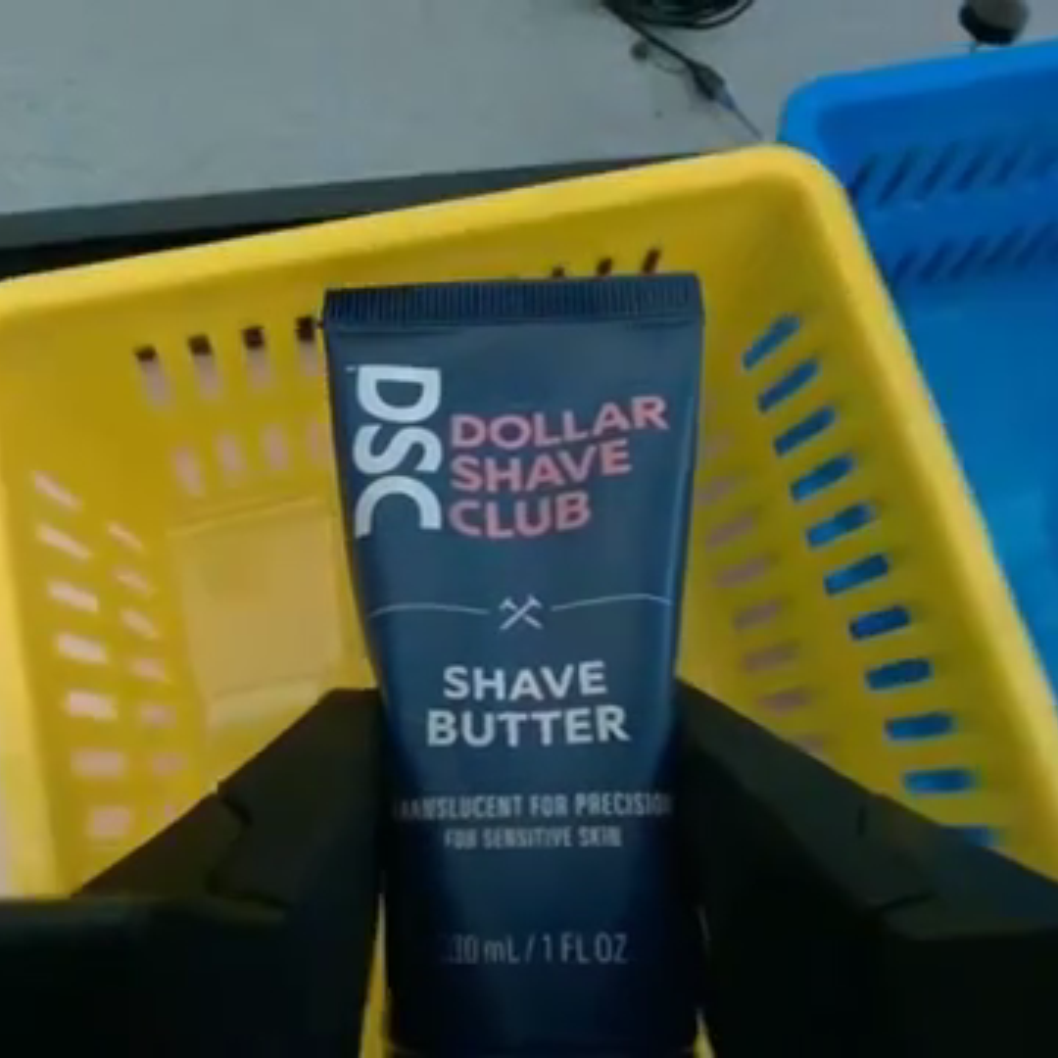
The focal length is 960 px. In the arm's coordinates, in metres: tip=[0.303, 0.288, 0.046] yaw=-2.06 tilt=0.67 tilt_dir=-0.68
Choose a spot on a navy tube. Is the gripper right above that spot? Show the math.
Navy tube: at (506, 615)
Going straight down, the gripper lands at: (507, 707)
Gap right in the image: about -0.006 m
Gap up in the image: about 0.005 m
Image right, in the arm's axes = (cos(yaw), sin(yaw)) = (cos(-2.06), sin(-2.06)) = (-0.470, -0.883)
Image up, in the arm's axes = (-sin(yaw), cos(yaw)) = (0.883, -0.470)
Move = gap right * image right + gap up * image up = -0.006 * (-0.470, -0.883) + 0.005 * (0.883, -0.470) = (0.007, 0.003) m
Goal = tip + move = (0.303, 0.288) + (0.007, 0.003) = (0.310, 0.291) m
Distance to move = sqrt(0.007^2 + 0.003^2) = 0.008 m
Lined up (within 0.02 m)? 0.008 < 0.02, so yes
